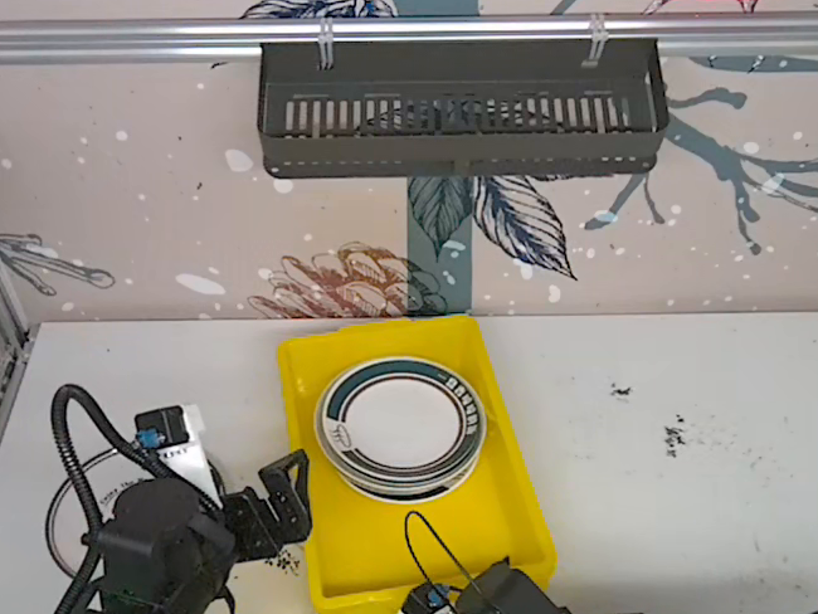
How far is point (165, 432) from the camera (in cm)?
71.3
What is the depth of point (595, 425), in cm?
113.8
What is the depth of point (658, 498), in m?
1.10
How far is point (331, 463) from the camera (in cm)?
101.9
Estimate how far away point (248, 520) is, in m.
0.73
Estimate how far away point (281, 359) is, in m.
1.09
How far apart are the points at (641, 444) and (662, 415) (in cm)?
6.0
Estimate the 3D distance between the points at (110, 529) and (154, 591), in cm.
5.2
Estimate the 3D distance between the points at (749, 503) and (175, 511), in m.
0.73
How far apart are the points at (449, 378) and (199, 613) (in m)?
0.52
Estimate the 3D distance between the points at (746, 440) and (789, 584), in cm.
20.2
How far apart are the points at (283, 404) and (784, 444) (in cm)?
61.2
